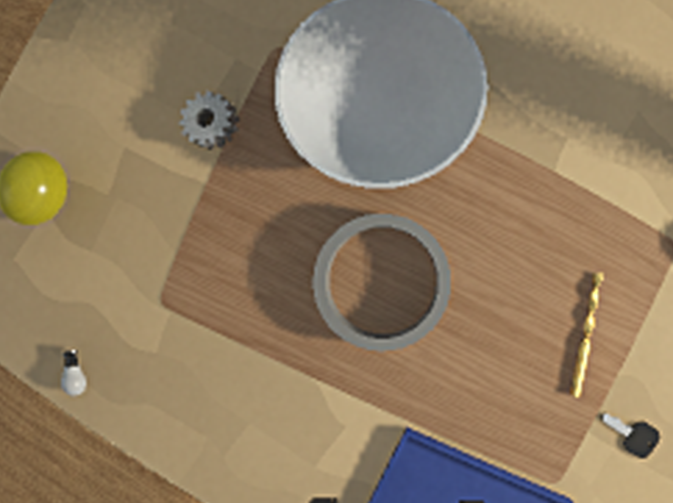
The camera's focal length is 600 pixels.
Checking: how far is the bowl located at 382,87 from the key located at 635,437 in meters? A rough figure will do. 0.32
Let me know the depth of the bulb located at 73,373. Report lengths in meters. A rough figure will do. 0.43
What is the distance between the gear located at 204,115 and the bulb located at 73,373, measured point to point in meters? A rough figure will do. 0.22
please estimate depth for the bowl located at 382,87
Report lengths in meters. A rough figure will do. 0.42
